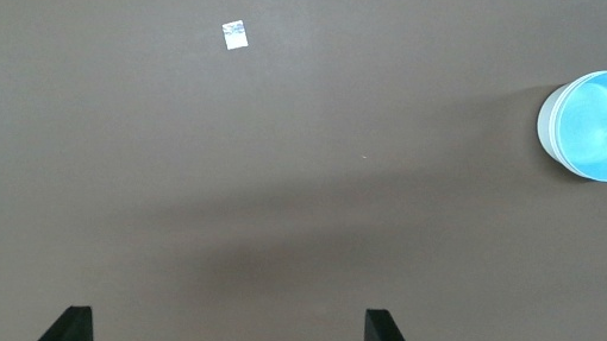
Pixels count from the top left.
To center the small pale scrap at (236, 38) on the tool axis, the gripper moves 18 millimetres left and 152 millimetres up.
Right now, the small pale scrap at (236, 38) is 416 millimetres from the gripper tips.
